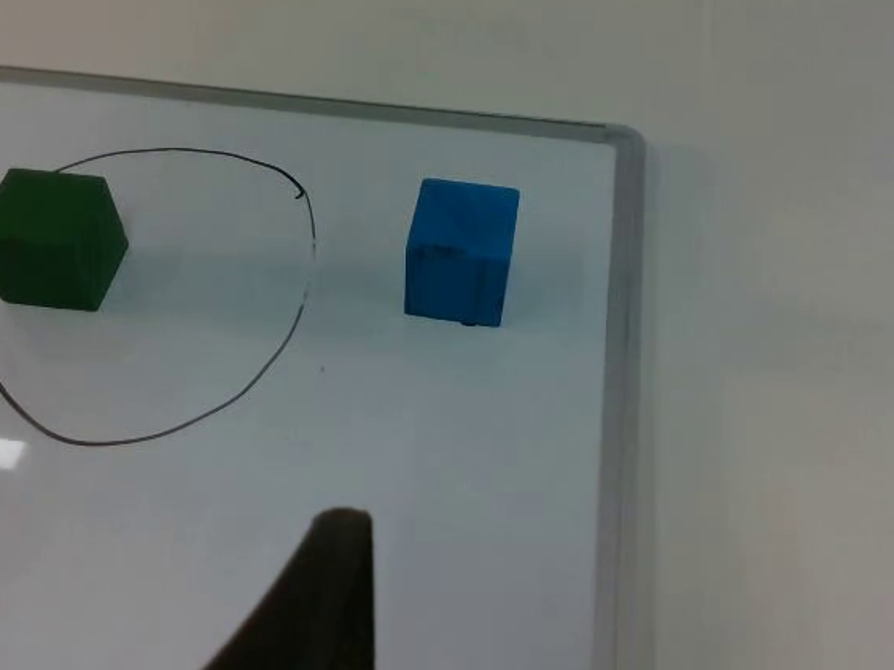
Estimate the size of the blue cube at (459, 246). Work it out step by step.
Actual size ≈ 6.8 cm
Opposite edges: (449, 318), (468, 184)
Size in pixels = √((468 - 449)² + (318 - 184)²) = 135 px
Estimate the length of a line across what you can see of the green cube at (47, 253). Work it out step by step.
Actual size ≈ 6.8 cm
Opposite edges: (42, 306), (55, 171)
Size in pixels = √((55 - 42)² + (306 - 171)²) = 136 px
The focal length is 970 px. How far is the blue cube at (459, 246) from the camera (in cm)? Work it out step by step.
Depth = focal length · actual size / size in pixels = 970 · 6.8 / 135 = 48.9 cm
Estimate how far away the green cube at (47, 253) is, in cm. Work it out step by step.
Depth = focal length · actual size / size in pixels = 970 · 6.8 / 136 = 48.5 cm
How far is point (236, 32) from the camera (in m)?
0.674
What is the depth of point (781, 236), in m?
0.540
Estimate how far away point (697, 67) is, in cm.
64.4
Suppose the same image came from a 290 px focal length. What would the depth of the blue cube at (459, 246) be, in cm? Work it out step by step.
Depth = focal length · actual size / size in pixels = 290 · 6.8 / 135 = 14.6 cm
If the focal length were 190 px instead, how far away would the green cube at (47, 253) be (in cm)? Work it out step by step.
Depth = focal length · actual size / size in pixels = 190 · 6.8 / 136 = 9.5 cm
